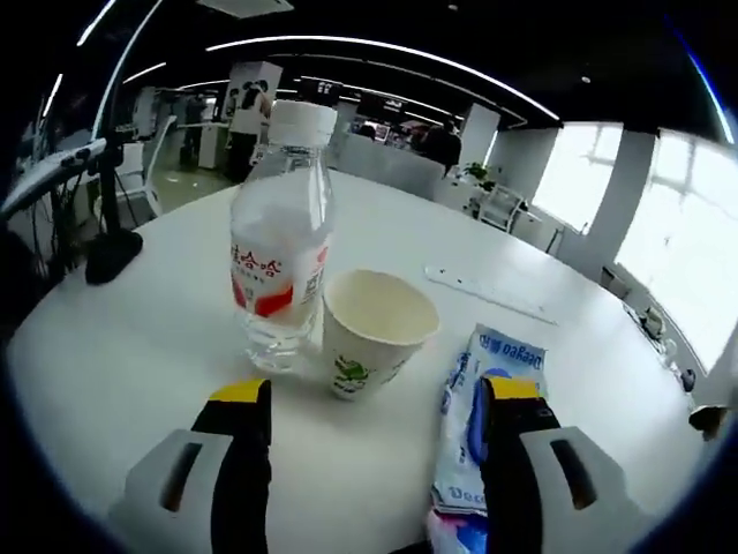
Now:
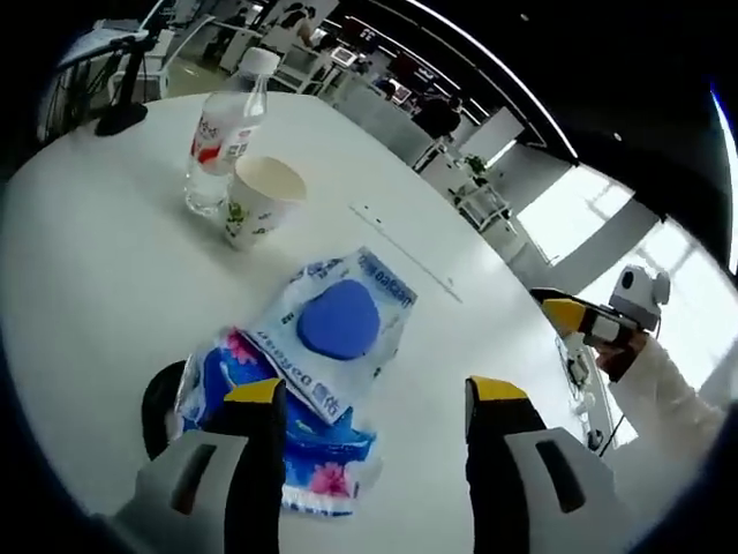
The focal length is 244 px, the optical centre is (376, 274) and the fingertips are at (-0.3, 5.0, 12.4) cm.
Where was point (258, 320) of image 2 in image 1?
[437, 476]
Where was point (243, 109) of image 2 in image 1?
[309, 216]
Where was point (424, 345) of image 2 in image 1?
[567, 398]
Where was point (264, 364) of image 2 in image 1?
[476, 519]
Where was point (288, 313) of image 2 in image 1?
[460, 449]
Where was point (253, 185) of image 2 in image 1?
[374, 335]
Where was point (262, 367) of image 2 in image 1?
[476, 524]
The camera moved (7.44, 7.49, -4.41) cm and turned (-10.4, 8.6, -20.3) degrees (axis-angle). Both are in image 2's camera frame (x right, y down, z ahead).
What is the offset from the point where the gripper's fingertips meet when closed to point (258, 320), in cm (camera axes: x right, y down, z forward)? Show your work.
Match in image 1: (437, 476)
Lens distortion: too large to triangulate
Estimated depth ≈ 18.5 cm
Right of the camera ≈ -9.8 cm
Down from the camera ≈ 3.8 cm
Offset = (right, down, depth) - fingertips = (-9.8, 3.8, 18.5) - (-0.3, 5.0, 12.4) = (-9.5, -1.2, 6.1) cm
Between the fingers? no
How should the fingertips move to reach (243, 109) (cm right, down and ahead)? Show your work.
Match in image 1: (309, 216)
Lens distortion: too large to triangulate
Estimated depth ≈ 14.0 cm
Right of the camera ≈ -10.6 cm
Down from the camera ≈ -13.2 cm
Offset = (right, down, depth) - fingertips = (-10.6, -13.2, 14.0) - (-0.3, 5.0, 12.4) = (-10.3, -18.2, 1.6) cm
Between the fingers? no
